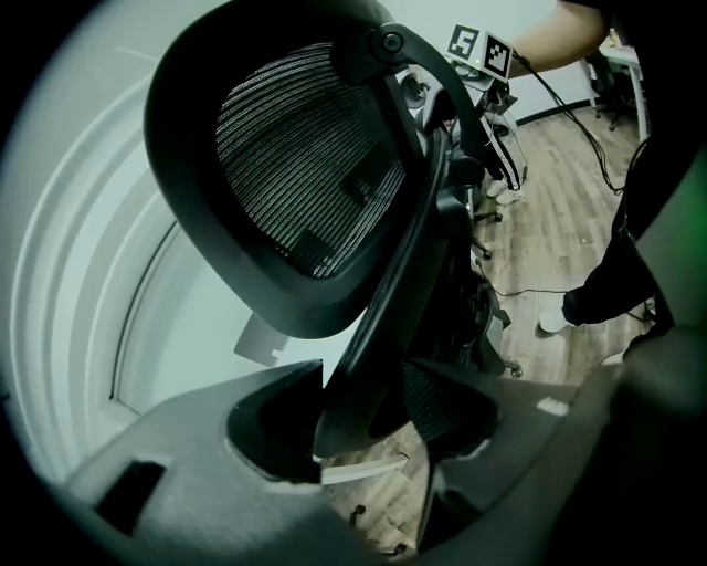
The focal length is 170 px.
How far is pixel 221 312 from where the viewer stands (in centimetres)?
88.7

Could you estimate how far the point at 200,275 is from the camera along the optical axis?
2.704 feet

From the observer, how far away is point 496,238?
1.021 metres

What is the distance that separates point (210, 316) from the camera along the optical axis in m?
0.850

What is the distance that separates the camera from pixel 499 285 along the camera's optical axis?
869 millimetres

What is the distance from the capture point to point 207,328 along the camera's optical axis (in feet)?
2.730

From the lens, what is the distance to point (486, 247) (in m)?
1.058

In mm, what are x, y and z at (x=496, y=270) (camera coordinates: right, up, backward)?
(942, 77, -926)

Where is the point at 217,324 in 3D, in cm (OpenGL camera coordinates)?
(-89.3, -27.5, -87.1)

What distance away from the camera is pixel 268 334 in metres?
0.811

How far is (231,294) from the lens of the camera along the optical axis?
0.926 m
